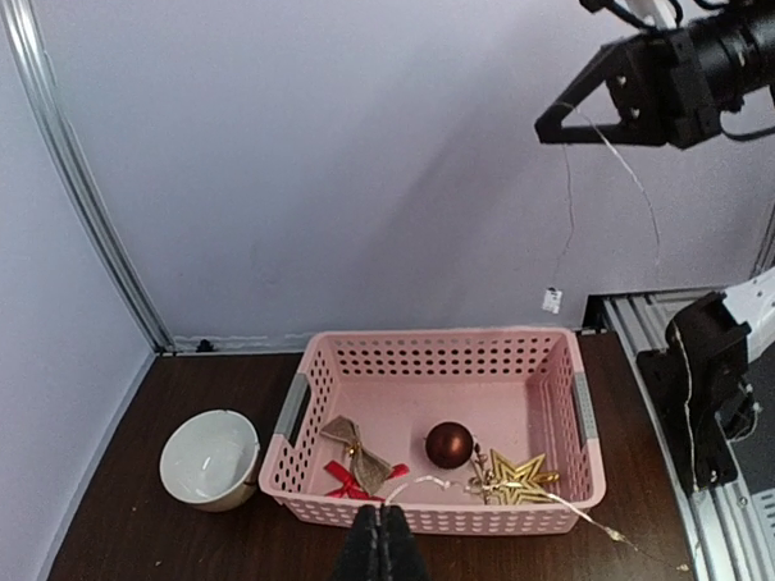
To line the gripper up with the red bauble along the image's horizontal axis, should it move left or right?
right
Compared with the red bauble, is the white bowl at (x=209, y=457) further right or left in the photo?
left
